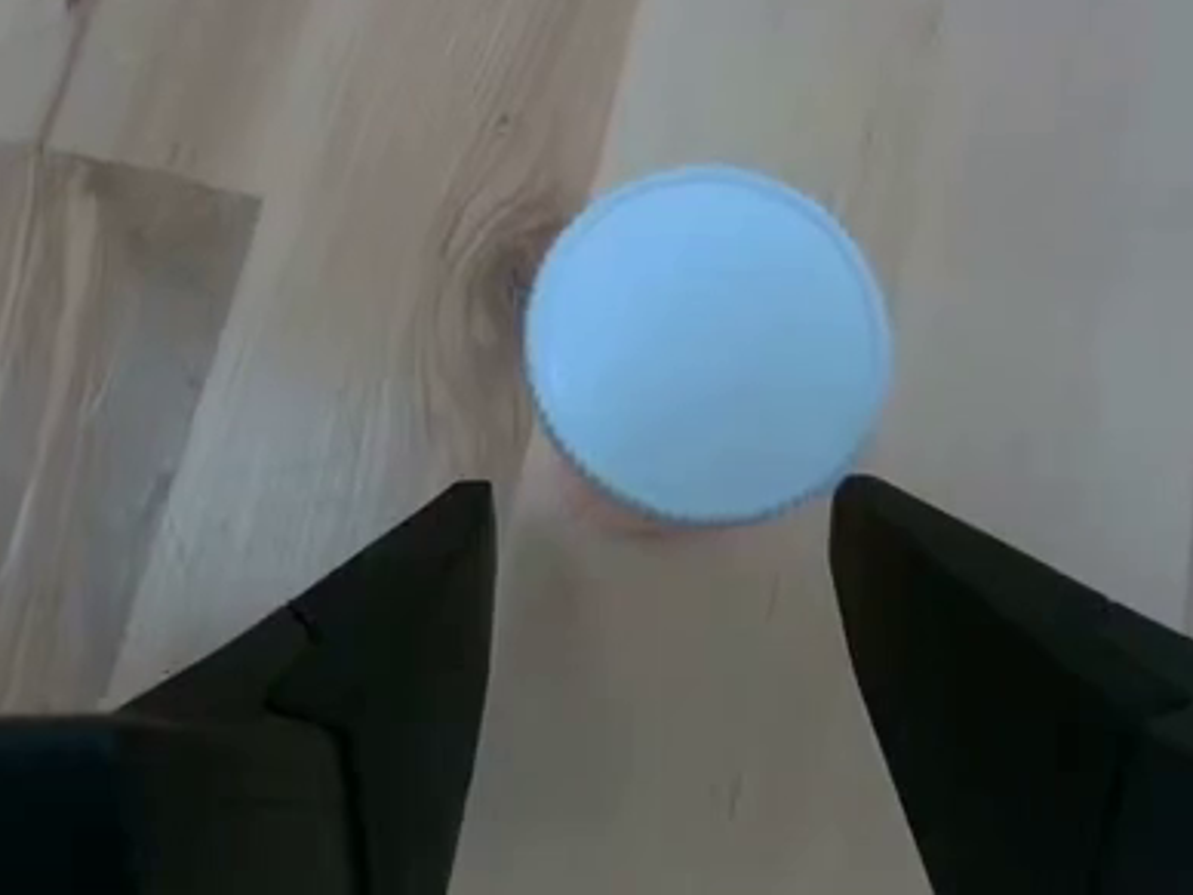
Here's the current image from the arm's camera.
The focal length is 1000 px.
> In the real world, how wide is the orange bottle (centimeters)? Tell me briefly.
The physical width of the orange bottle comes out to 2.6 centimeters.
